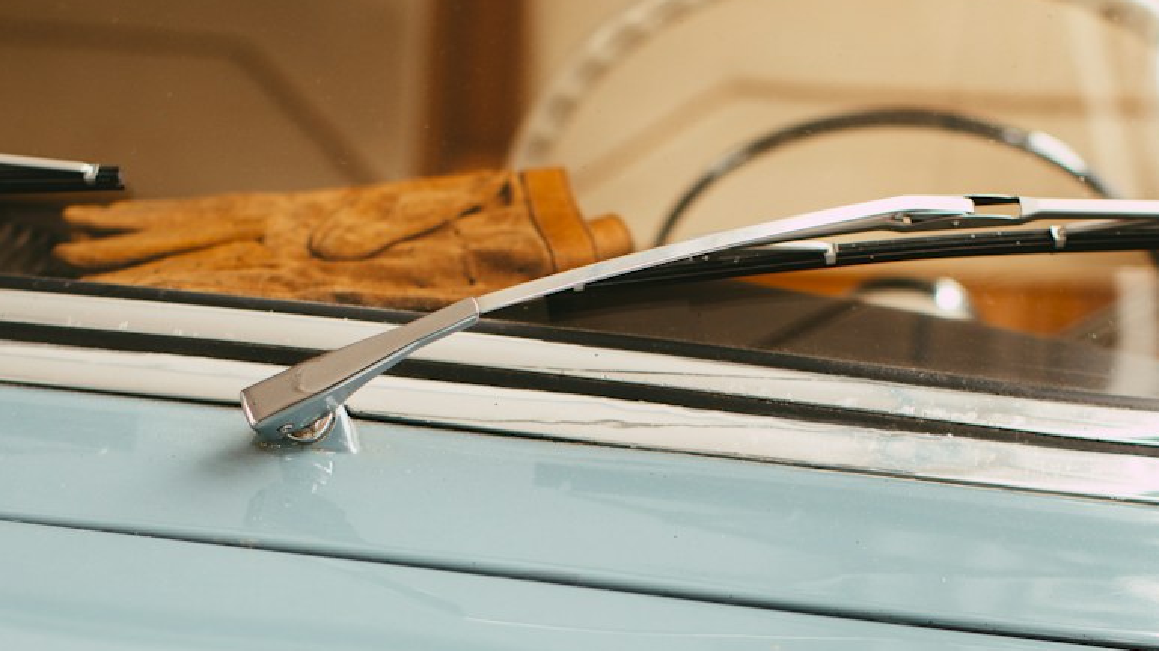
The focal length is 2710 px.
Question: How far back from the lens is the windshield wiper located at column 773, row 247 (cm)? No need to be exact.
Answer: 108 cm

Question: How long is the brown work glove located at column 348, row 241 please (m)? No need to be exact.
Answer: 0.24 m

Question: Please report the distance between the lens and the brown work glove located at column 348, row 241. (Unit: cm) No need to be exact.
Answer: 116 cm

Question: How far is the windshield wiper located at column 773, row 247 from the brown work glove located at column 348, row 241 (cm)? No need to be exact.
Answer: 19 cm

